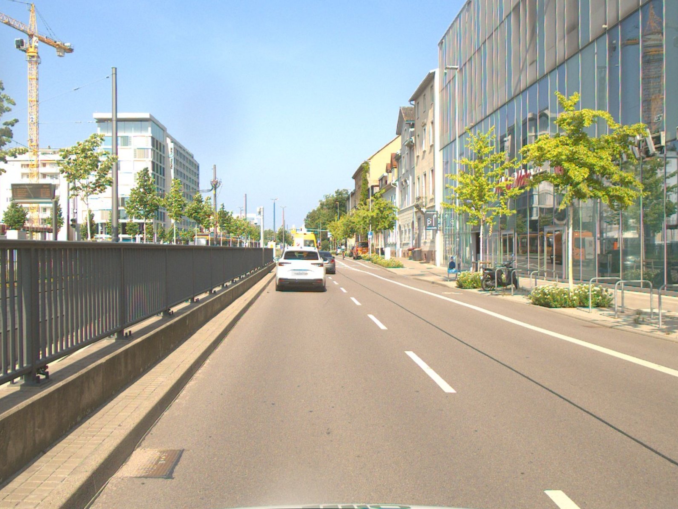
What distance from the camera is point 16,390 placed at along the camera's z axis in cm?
453

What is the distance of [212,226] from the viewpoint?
69.0 m

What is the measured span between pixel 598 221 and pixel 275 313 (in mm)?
15946

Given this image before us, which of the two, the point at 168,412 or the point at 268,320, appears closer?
the point at 168,412

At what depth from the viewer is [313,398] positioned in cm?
703

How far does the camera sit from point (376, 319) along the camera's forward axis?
593 inches

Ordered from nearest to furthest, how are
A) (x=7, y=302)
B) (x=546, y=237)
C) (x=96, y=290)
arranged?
(x=7, y=302)
(x=96, y=290)
(x=546, y=237)

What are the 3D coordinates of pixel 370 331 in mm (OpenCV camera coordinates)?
(599, 1374, 12848)

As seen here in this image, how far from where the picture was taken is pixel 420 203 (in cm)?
6461

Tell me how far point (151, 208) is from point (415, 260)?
3001 centimetres

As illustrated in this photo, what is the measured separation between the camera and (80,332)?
19.3ft

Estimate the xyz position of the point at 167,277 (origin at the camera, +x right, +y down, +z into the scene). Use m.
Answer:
(-2.46, 0.32, 9.76)

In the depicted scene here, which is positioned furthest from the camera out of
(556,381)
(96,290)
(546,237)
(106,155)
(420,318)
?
(546,237)

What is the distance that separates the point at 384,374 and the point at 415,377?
41 cm

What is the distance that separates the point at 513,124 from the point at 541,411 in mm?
31887

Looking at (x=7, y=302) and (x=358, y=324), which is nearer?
(x=7, y=302)

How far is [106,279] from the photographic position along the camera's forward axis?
6689mm

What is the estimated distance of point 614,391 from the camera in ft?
25.1

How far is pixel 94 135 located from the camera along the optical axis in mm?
28956

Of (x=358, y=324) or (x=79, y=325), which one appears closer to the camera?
(x=79, y=325)

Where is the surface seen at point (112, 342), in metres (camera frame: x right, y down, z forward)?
(-2.35, 0.87, 7.05)

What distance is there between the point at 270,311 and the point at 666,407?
10809 mm

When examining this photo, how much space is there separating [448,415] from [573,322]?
9975 millimetres
